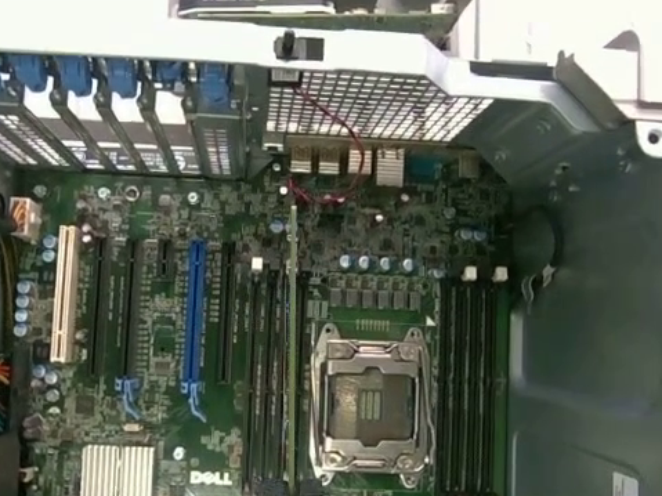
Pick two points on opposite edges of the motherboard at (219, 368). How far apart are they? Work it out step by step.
Real span ≈ 30.4 cm
Edges: (31, 381), (506, 349)
Span in the image = √((506 - 31)² + (381 - 349)²) = 476 px
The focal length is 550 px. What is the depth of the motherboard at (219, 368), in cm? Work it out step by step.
Depth = focal length · real span / span in the image = 550 · 30.4 / 476 = 35.1 cm
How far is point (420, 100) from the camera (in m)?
0.270
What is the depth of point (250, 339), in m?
0.350
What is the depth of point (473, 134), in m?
0.310
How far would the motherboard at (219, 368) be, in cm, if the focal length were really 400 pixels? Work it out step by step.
Depth = focal length · real span / span in the image = 400 · 30.4 / 476 = 25.5 cm
